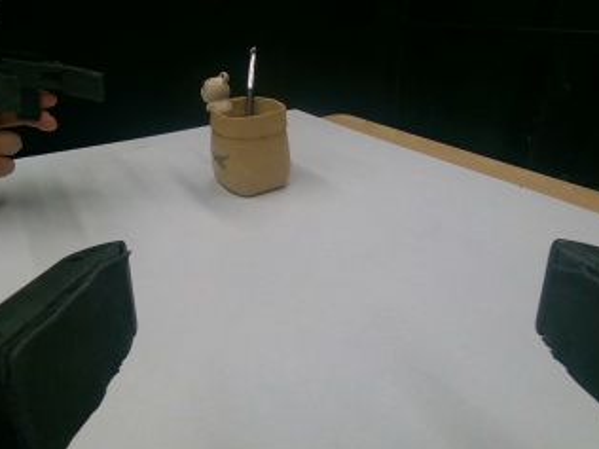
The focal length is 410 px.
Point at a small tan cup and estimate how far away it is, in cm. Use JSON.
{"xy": [249, 137], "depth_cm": 36.7}
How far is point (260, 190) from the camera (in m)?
0.395
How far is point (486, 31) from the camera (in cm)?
122.5
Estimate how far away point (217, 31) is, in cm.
108.6
